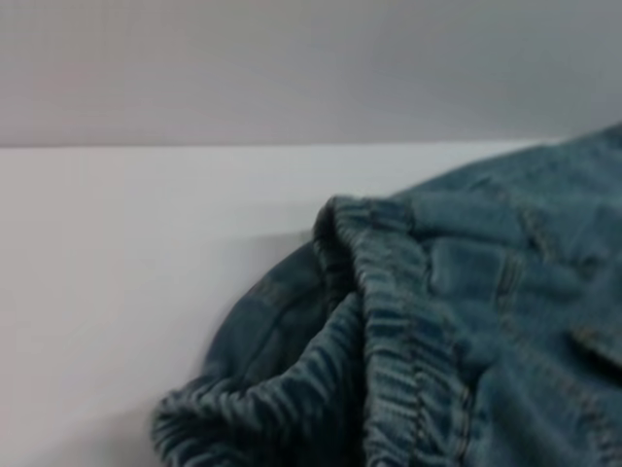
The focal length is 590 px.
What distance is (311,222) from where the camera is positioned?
0.336m

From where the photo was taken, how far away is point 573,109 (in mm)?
459

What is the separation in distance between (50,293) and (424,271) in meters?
0.169

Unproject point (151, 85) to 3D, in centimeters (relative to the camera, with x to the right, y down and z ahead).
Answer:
(-8.2, -8.1, 31.8)

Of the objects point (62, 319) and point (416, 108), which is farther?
point (416, 108)

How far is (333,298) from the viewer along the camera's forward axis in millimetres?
276

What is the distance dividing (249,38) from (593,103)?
0.291 meters

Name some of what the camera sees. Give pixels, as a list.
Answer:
- ruffled waistband (389, 322)

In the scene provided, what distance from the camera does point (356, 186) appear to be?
14.54 inches

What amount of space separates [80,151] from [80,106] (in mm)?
28

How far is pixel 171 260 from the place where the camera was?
292 millimetres

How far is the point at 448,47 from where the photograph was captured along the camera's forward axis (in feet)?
1.209

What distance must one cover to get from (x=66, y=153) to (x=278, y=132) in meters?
0.124

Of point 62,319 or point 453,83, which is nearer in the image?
point 62,319

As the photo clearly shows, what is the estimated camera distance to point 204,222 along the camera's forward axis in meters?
0.316

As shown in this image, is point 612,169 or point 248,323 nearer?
point 248,323

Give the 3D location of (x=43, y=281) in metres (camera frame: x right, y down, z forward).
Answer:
(-0.116, 0.020, 0.266)

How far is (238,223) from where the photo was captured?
0.321 m
